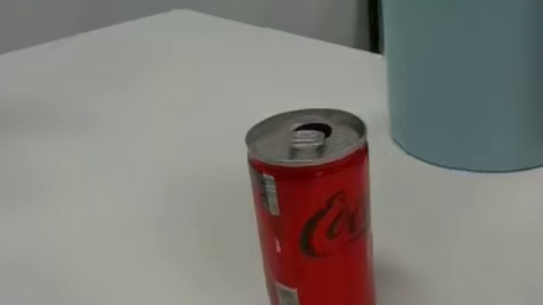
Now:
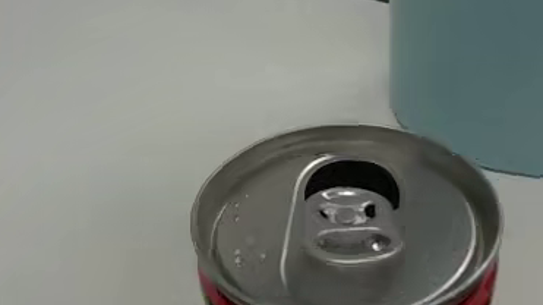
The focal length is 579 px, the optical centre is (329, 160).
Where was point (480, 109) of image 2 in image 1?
[436, 125]
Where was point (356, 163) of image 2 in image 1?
[316, 121]
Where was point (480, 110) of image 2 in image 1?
[436, 126]
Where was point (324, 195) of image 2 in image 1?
[299, 131]
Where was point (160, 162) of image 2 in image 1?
[229, 160]
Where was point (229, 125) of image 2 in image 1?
hidden
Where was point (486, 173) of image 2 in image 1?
[444, 169]
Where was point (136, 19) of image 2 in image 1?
[216, 72]
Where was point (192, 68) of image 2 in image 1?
[254, 104]
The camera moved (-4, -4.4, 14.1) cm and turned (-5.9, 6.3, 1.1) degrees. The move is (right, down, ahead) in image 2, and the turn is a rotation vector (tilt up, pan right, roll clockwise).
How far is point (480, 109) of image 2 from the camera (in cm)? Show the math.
Match in image 1: (436, 125)
Lens distortion: small
With the camera's turn undone = (436, 125) rotated by (5.9, -6.3, -1.1) degrees = (371, 64)
Shift in x = 371 - 480 = -109 px
Pixels from centre = 371 - 329 = 42 px
Depth = (focal length × move right - pixels from centre × move ahead) / shift = (579 × (-4) - 42 × 14.1) / (-109) = (-2316 - 592.2) / (-109) = -2908.2 / (-109) = 26.7 cm
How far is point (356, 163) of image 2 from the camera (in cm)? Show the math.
Match in image 1: (316, 121)
Lens distortion: small
With the camera's turn undone = (316, 121) rotated by (5.9, -6.3, -1.1) degrees = (250, 61)
Shift in x = 250 - 356 = -106 px
Pixels from centre = 250 - 329 = -79 px
Depth = (focal length × move right - pixels from centre × move ahead) / shift = (579 × (-4) - (-79) × 14.1) / (-106) = (-2316 - (-1113.9)) / (-106) = -1202.1 / (-106) = 11.3 cm
